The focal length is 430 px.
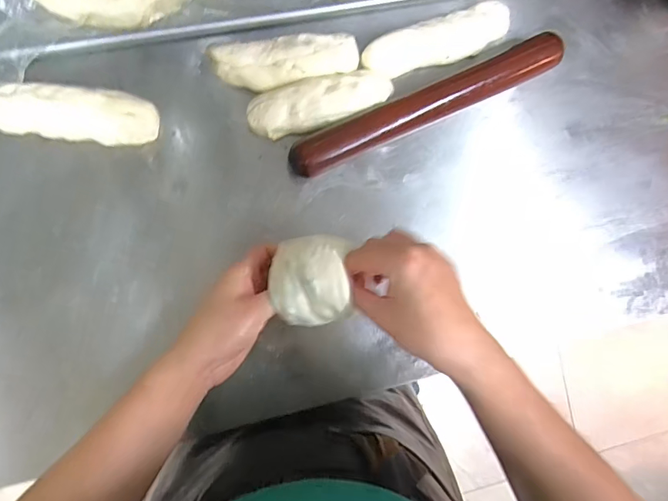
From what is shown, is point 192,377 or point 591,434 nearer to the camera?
point 192,377

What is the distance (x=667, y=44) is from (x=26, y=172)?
0.754m

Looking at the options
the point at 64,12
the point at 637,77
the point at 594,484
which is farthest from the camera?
the point at 637,77

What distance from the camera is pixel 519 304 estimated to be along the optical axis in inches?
63.28

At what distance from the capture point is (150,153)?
1.464 feet

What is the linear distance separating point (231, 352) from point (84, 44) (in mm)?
315

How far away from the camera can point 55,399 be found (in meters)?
0.414

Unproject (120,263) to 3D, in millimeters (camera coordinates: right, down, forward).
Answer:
(-220, 14, 438)

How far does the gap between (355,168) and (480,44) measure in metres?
0.205

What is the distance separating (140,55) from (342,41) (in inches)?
8.37

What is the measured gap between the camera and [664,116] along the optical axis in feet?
1.773

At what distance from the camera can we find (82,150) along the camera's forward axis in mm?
434

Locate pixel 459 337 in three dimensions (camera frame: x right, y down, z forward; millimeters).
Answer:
(86, 60, 295)

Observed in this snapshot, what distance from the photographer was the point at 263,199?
0.465m

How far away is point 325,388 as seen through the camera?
72.6 cm

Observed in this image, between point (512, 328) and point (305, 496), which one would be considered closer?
point (305, 496)

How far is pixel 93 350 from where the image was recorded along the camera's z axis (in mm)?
426

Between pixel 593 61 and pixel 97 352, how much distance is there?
2.157 feet

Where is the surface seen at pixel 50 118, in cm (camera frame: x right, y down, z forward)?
(-27.8, -12.9, 41.7)

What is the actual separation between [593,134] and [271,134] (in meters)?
0.393

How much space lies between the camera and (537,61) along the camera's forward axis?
0.479m

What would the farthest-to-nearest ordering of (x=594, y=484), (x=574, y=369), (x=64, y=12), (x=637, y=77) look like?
(x=574, y=369) → (x=637, y=77) → (x=64, y=12) → (x=594, y=484)

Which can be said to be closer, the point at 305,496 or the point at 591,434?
the point at 305,496
